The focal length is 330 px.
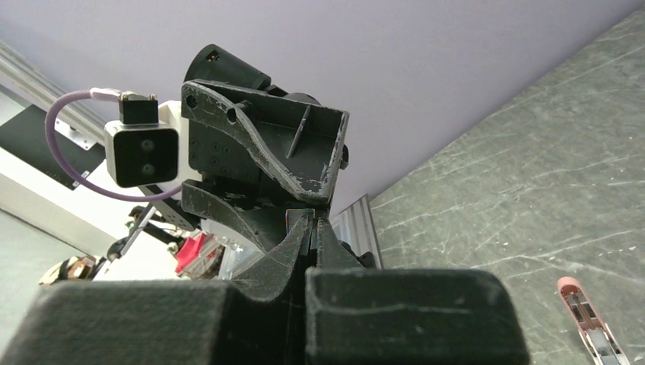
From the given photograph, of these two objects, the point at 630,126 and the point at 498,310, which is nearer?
the point at 498,310

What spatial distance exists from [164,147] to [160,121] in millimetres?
20

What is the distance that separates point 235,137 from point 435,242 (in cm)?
49.7

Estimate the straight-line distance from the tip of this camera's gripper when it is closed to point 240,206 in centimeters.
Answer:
7.1

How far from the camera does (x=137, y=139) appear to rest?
222 millimetres

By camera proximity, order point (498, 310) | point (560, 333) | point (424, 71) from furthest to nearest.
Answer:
point (424, 71) → point (560, 333) → point (498, 310)

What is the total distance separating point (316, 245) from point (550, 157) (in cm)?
57.6

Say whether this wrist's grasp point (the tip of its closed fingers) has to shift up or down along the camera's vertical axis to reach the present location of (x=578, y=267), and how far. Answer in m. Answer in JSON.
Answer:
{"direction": "down", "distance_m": 0.089}

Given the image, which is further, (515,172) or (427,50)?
(427,50)

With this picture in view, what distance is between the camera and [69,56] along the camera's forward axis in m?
0.648

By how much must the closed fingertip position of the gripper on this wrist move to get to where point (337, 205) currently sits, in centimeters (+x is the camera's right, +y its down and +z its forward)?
(2.9, 4.6, 71.2)

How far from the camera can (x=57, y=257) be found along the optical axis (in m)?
2.744

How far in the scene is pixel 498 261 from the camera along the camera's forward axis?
0.487 m

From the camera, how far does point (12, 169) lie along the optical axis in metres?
2.500

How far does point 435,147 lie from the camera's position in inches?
30.79

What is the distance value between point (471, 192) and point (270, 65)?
467 millimetres

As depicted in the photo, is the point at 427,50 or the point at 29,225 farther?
the point at 29,225

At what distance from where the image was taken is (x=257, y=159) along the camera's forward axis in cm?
16.5

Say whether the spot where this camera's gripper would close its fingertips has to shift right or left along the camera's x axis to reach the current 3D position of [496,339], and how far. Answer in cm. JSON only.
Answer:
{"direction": "right", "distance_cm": 2.1}

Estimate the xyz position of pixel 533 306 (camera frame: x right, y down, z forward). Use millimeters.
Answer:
(261, 159, 416)

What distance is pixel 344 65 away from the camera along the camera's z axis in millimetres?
679

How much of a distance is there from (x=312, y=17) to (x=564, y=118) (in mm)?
492

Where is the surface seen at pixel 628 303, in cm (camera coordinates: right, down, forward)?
(32.4, 13.2, 35.3)

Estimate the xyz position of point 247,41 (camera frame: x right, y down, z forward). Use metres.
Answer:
(-0.160, -0.275, 0.648)

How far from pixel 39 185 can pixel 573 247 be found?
3.380 m

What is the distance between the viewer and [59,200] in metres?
2.635

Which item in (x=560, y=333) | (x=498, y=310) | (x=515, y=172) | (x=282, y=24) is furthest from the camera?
(x=282, y=24)
